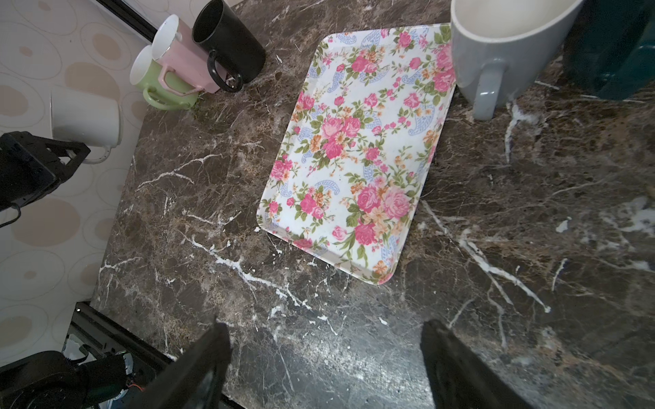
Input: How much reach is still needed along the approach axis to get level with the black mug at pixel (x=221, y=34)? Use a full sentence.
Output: Measured along the approach axis, the fingertips are short of the black mug at pixel (x=221, y=34) by 38cm.
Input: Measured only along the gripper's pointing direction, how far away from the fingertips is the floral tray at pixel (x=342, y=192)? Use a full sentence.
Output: The floral tray lies ahead of the gripper tips, along the gripper axis, by 21cm.
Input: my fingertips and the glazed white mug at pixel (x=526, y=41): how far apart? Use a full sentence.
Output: The straight-line distance between the gripper tips and the glazed white mug at pixel (x=526, y=41) is 21cm.
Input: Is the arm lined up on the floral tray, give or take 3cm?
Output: nope
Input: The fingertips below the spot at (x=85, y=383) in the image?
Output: Nope.
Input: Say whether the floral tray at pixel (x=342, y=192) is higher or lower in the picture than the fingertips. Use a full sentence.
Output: In the picture, the floral tray at pixel (x=342, y=192) appears higher than the fingertips.
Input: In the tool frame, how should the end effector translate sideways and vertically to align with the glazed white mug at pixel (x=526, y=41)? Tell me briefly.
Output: Move 13cm to the right and 11cm up.
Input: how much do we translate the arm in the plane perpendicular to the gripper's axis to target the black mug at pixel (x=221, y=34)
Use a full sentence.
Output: To face the black mug at pixel (x=221, y=34) head-on, the hand should translate 16cm to the left and 15cm up.
